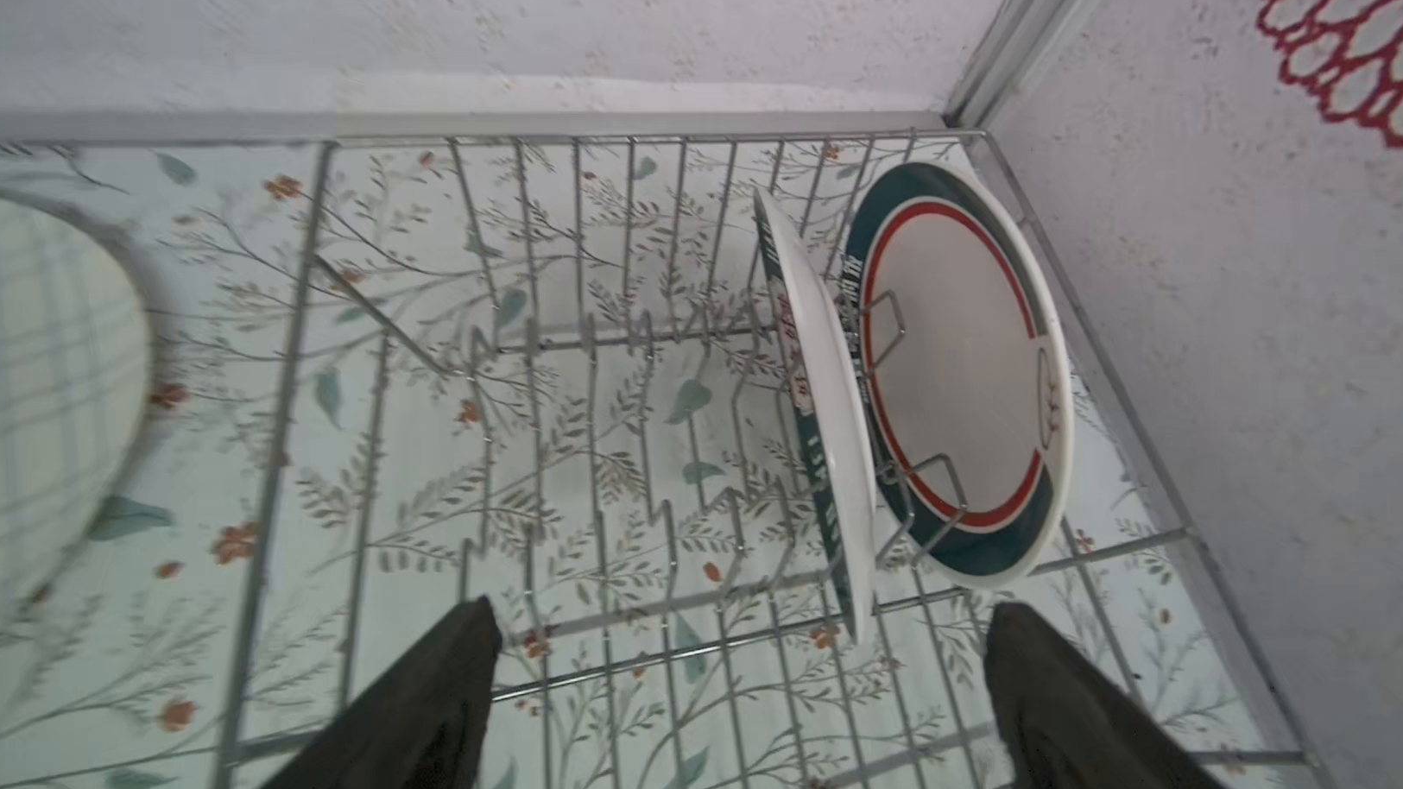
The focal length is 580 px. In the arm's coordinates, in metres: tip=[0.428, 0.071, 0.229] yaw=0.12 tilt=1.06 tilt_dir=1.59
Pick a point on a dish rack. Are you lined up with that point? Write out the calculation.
Dish rack: at (696, 710)
Where the gripper would land, going straight down: (668, 698)
Gap right in the image ≈ 0.014 m
Gap up in the image ≈ -0.005 m
Image right, in the arm's axes = (cos(yaw), sin(yaw)) = (cos(0.12), sin(0.12)) = (0.993, 0.120)
Image up, in the arm's axes = (-sin(yaw), cos(yaw)) = (-0.120, 0.993)
Move = gap right × image right + gap up × image up = 0.014 × (0.993, 0.120) + (-0.005) × (-0.120, 0.993) = (0.015, -0.003) m
New position = tip + move = (0.428, 0.071) + (0.015, -0.003) = (0.443, 0.068) m
Distance to move = √(0.015² + (-0.003)²) = 0.015 m
Lined up (within 0.02 m)? 0.015 < 0.02, so yes
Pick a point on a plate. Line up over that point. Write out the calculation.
Plate: at (961, 354)
Where the gripper would land, going straight down: (668, 698)
Gap right in the image ≈ 0.119 m
Gap up in the image ≈ 0.124 m
Image right, in the arm's axes = (cos(yaw), sin(yaw)) = (cos(0.12), sin(0.12)) = (0.993, 0.120)
Image up, in the arm's axes = (-sin(yaw), cos(yaw)) = (-0.120, 0.993)
Move = gap right × image right + gap up × image up = 0.119 × (0.993, 0.120) + 0.124 × (-0.120, 0.993) = (0.103, 0.137) m
New position = tip + move = (0.428, 0.071) + (0.103, 0.137) = (0.531, 0.208) m
Distance to move = √(0.103² + 0.137²) = 0.171 m
Lined up before moving (within 0.02 m)? 0.171 ≥ 0.02, so no
